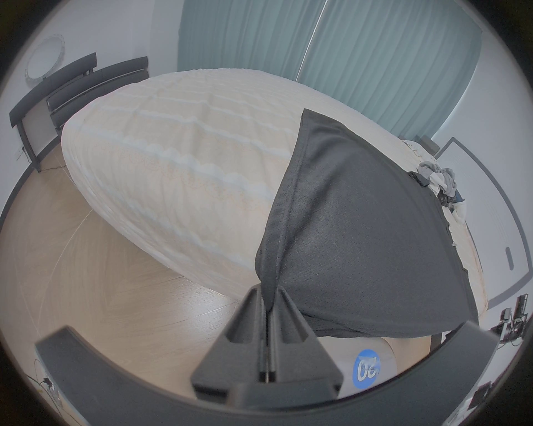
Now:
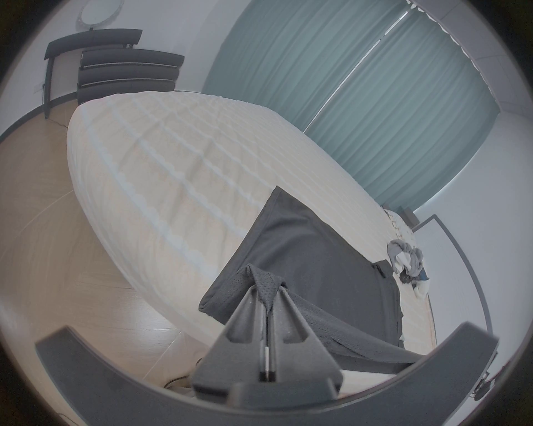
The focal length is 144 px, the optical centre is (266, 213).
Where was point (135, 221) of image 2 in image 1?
[154, 166]
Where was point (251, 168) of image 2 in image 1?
[260, 106]
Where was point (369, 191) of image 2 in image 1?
[382, 125]
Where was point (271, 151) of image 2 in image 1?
[273, 94]
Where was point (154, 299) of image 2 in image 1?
[198, 259]
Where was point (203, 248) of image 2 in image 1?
[241, 169]
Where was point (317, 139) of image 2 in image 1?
[312, 85]
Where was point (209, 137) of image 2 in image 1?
[207, 93]
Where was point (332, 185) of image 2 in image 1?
[345, 117]
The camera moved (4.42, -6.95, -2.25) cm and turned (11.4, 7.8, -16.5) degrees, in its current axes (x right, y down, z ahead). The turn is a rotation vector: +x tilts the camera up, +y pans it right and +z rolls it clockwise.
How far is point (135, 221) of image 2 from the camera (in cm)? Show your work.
Same point in image 1: (154, 166)
Lens distortion: too large to triangulate
Depth by eye ≈ 14.3 cm
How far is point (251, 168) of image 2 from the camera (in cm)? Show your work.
Same point in image 1: (260, 106)
Lens distortion: too large to triangulate
Depth by eye ≈ 34.0 cm
